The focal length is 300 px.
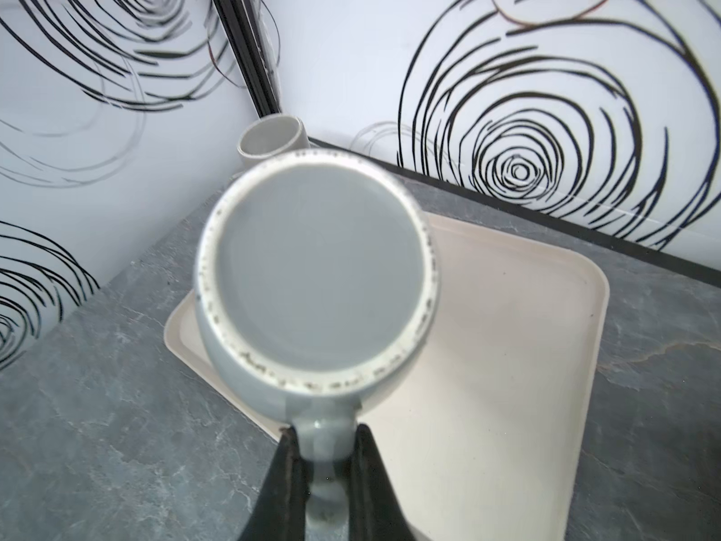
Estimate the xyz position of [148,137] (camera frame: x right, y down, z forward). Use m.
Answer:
(-0.323, -0.190, 0.424)

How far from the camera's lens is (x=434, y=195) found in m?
0.396

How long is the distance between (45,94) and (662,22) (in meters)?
0.604

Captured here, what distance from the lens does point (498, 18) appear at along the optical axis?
0.978ft

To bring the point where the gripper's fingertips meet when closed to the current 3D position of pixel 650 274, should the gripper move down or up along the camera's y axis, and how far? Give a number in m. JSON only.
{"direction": "up", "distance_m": 0.046}

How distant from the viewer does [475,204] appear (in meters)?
0.379

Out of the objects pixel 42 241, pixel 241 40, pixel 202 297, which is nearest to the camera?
pixel 202 297

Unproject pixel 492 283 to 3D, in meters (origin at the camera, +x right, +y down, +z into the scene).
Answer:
(0.127, 0.012, 0.314)

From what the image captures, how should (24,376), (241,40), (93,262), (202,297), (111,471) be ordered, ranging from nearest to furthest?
1. (202,297)
2. (111,471)
3. (24,376)
4. (93,262)
5. (241,40)

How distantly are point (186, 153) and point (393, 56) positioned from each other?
35.2 cm

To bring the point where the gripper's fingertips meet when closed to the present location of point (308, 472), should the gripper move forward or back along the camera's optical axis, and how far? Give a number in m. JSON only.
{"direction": "back", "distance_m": 0.024}

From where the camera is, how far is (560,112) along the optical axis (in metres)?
0.318

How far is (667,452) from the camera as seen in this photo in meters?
0.230

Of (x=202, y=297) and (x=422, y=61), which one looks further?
(x=422, y=61)

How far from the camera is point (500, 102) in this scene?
0.342 m

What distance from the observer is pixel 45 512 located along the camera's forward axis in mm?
243

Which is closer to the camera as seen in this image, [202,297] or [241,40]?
[202,297]

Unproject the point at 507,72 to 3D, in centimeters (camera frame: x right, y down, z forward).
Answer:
(14.5, -18.6, 32.2)

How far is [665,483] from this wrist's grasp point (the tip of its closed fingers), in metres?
0.257

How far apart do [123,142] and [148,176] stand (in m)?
0.055

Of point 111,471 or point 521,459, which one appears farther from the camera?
point 111,471

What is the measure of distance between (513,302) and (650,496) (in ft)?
0.468

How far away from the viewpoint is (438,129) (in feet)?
1.323

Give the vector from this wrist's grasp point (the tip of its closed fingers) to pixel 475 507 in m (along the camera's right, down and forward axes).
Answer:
(0.090, 0.103, 0.126)

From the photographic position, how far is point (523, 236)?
34.4 centimetres

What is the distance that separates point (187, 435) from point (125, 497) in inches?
2.56

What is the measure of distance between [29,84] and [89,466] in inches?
15.92
